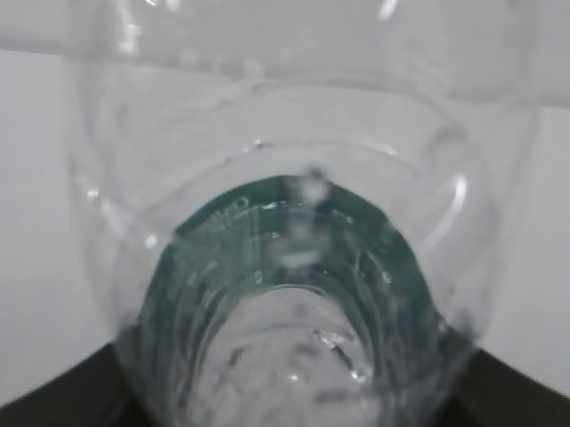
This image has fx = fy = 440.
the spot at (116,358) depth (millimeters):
77
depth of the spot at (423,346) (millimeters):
83
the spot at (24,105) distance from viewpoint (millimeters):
386
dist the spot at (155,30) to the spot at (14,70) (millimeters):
144
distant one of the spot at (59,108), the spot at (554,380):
spot at (59,108)
